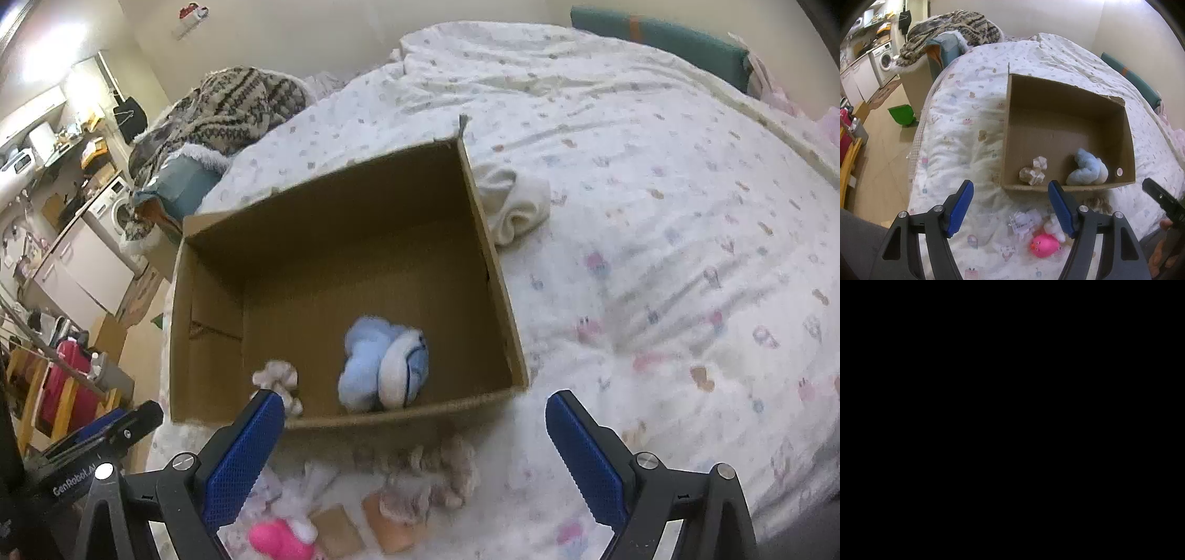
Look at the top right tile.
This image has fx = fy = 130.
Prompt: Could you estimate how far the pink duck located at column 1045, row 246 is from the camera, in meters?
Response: Depth: 0.16 m.

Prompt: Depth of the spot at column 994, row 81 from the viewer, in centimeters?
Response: Close to 46 cm.

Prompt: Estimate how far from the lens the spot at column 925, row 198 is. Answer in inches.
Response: The depth is 8 in.

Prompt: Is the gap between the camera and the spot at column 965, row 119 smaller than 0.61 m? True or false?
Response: true

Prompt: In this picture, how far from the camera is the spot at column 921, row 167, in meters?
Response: Its depth is about 0.24 m.

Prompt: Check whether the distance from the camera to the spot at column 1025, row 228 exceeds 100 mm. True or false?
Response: true

